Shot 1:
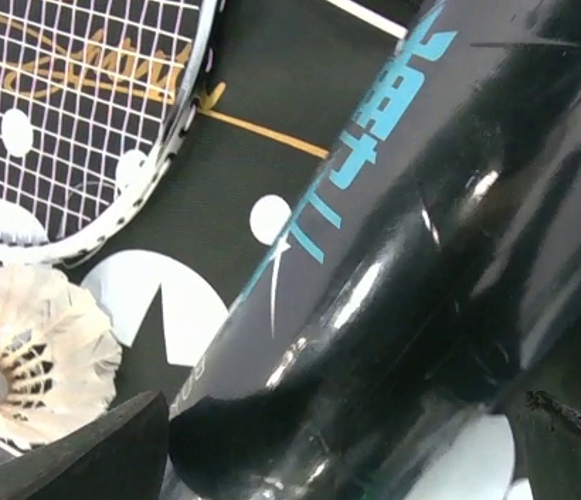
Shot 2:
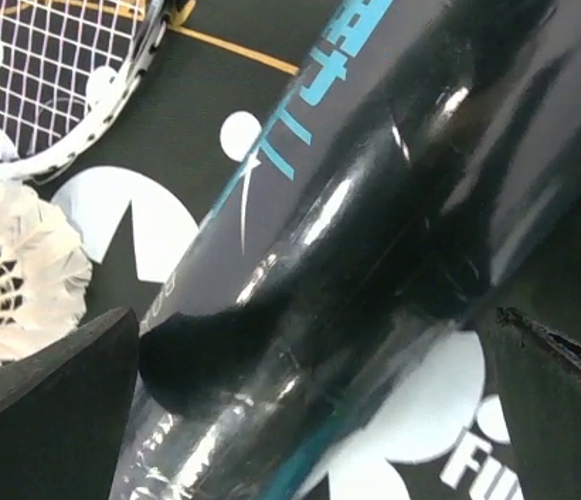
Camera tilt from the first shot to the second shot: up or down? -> Down
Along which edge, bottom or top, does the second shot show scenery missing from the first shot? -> Bottom
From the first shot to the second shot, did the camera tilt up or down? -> Down
